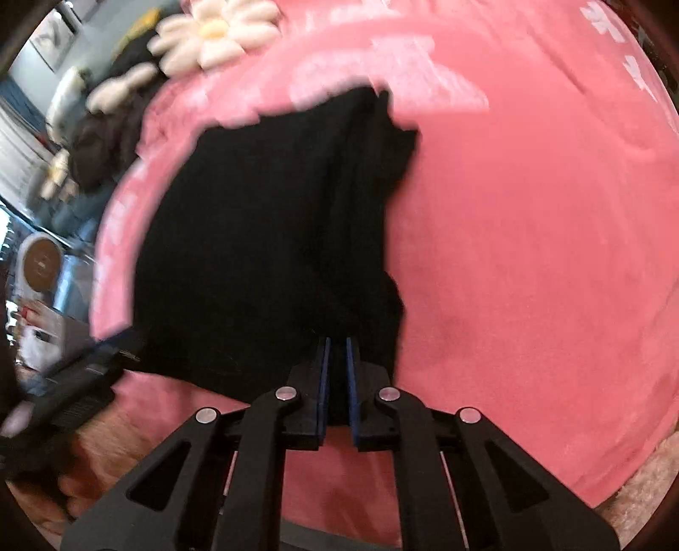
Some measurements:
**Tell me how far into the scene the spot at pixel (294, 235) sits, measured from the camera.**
The camera is 14.0 cm from the spot at pixel (294, 235).

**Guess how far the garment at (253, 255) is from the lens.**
Approximately 14.6 cm.

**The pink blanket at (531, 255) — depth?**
It's roughly 13.6 cm from the lens.

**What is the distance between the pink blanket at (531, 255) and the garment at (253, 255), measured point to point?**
Approximately 17.3 cm.

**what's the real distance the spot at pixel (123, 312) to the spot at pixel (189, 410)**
My estimate is 20.9 cm.

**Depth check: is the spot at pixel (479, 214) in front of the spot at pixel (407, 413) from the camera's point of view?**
Nope.

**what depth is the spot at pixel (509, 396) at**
Approximately 11.2 cm.

